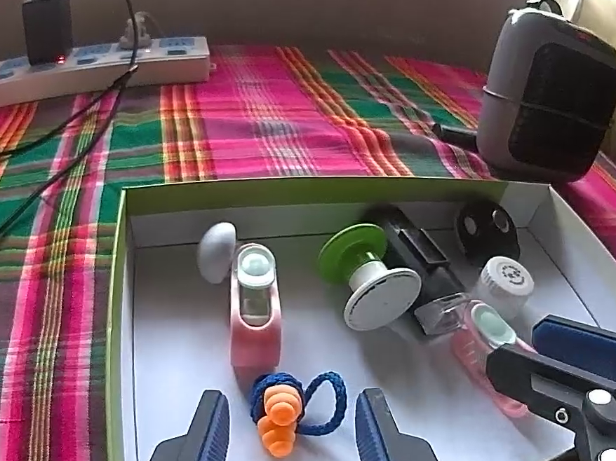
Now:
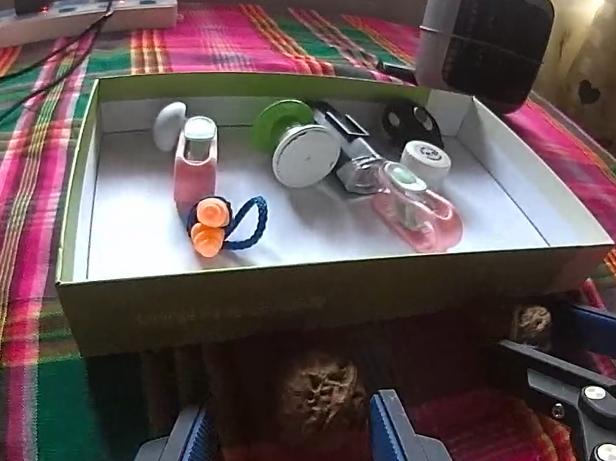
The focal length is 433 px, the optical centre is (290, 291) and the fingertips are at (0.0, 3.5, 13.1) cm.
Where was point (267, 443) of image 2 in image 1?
out of view
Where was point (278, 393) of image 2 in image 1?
out of view
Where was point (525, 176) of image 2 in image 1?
[601, 280]
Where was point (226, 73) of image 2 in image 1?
[281, 178]
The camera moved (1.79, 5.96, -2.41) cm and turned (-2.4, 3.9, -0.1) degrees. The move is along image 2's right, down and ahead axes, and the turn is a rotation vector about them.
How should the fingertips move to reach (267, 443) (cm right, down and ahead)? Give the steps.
Same point in image 1: out of view, so can't triangulate
Estimated depth ≈ 12.6 cm
Right of the camera ≈ -0.7 cm
Down from the camera ≈ 4.6 cm
From the fingertips = (right, down, depth) - fingertips = (-0.7, 4.6, 12.6) - (0.0, 3.5, 13.1) = (-0.7, 1.1, -0.5) cm
Is that point where the fingertips would close? yes
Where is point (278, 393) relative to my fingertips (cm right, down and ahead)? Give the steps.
Same point in image 1: out of view, so can't triangulate
Estimated depth ≈ 11.8 cm
Right of the camera = (x - centre x) * depth / focal length = (278 - 290) * 11.8 / 433 = -0.3 cm
Down from the camera = (y - centre y) * depth / focal length = (393 - 291) * 11.8 / 433 = 2.8 cm
From the fingertips = (right, down, depth) - fingertips = (-0.3, 2.8, 11.8) - (0.0, 3.5, 13.1) = (-0.3, -0.7, -1.3) cm
Is that point where the fingertips would close? yes
